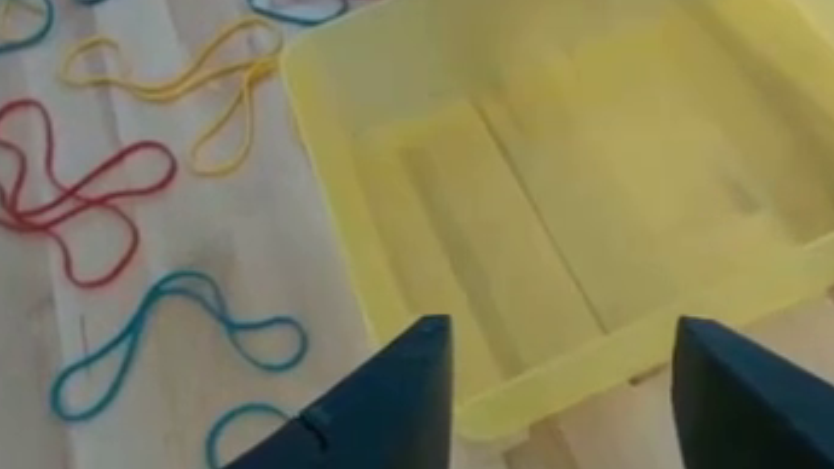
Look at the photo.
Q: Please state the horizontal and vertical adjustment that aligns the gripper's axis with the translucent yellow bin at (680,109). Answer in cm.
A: 7.2 cm right, 2.4 cm down
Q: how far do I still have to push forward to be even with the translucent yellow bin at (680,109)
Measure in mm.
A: 267 mm
